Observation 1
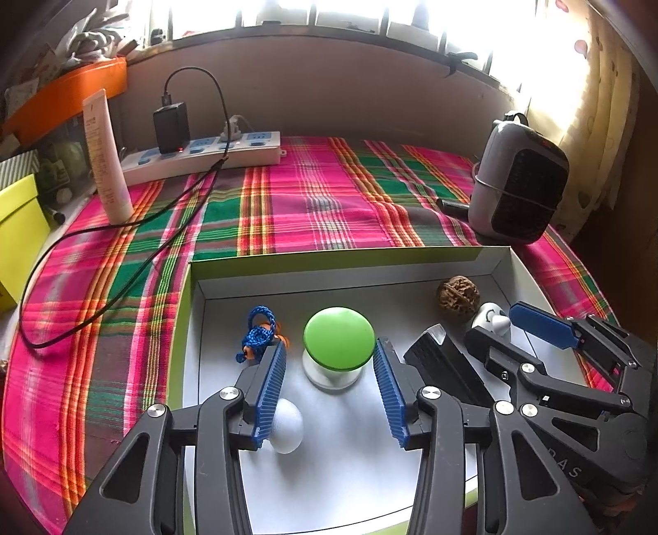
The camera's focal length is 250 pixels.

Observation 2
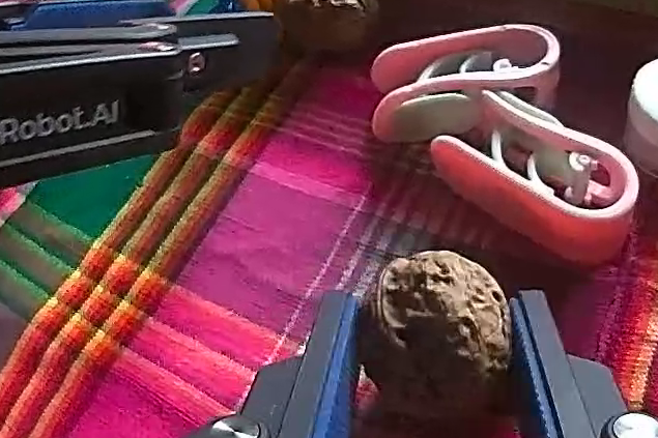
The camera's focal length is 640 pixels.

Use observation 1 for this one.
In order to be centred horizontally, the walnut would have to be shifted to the left.
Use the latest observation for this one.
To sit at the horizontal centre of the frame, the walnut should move left.
